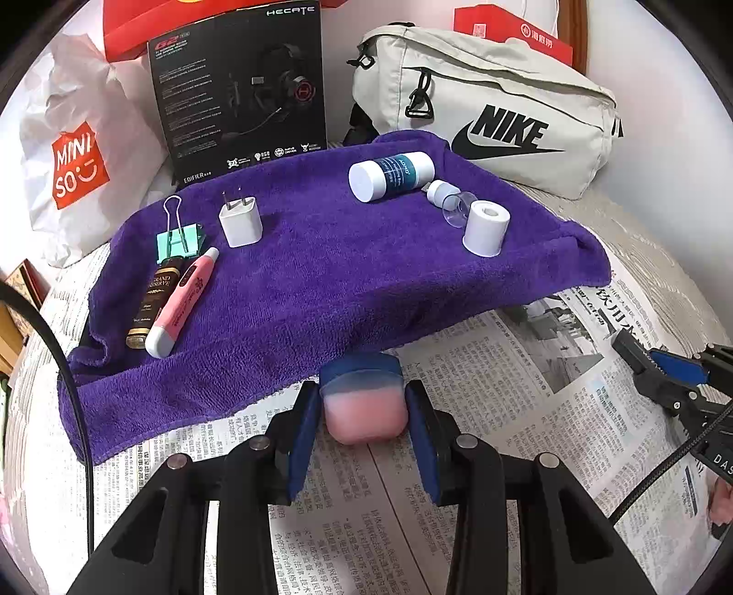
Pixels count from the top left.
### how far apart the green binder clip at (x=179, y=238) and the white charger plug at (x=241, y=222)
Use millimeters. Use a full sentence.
The distance separating the green binder clip at (x=179, y=238) and the white charger plug at (x=241, y=222) is roughly 59 millimeters.

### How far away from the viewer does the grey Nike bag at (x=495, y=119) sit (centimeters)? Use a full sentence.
Seen from the camera, the grey Nike bag at (x=495, y=119) lies at a depth of 23.2 centimeters.

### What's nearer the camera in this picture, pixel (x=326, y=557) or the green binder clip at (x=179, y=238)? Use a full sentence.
Comparing pixel (x=326, y=557) with the green binder clip at (x=179, y=238), the nearer to the camera is pixel (x=326, y=557).

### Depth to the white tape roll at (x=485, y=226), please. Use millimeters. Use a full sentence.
The white tape roll at (x=485, y=226) has a depth from the camera of 167 millimeters.

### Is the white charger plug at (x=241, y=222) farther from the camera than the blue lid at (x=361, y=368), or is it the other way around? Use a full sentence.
Of the white charger plug at (x=241, y=222) and the blue lid at (x=361, y=368), the camera is farther from the white charger plug.

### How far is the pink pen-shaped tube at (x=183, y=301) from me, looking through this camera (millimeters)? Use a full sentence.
The camera is separated from the pink pen-shaped tube at (x=183, y=301) by 144 millimeters.

